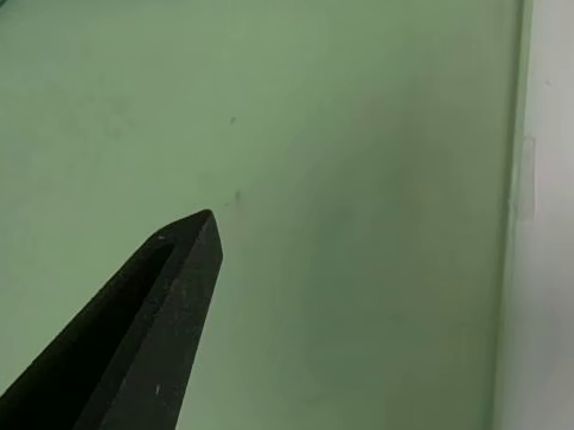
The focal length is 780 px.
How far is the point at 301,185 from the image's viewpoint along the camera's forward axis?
305 millimetres

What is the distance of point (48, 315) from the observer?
32.7 centimetres

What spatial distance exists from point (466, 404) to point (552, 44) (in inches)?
5.59

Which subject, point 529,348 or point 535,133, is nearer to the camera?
point 529,348

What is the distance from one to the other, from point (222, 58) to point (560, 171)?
0.149 meters

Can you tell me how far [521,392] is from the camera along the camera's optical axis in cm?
25.1

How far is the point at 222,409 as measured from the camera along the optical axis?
28.7 cm

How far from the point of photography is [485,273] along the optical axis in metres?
0.267

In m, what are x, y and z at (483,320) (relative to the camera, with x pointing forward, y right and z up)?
(0.262, 0.069, -0.037)

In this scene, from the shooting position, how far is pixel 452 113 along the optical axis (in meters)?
0.292

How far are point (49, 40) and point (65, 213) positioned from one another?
0.281ft

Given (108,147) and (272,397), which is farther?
(108,147)

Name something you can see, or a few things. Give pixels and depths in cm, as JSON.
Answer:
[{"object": "tray", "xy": [37, 199], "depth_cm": 34.8}]

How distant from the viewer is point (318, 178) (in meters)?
0.303

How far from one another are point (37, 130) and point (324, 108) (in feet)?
0.421

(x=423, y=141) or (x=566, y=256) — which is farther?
(x=423, y=141)

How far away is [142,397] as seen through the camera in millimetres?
99

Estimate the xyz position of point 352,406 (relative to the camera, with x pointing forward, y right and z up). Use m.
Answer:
(0.269, 0.023, -0.068)
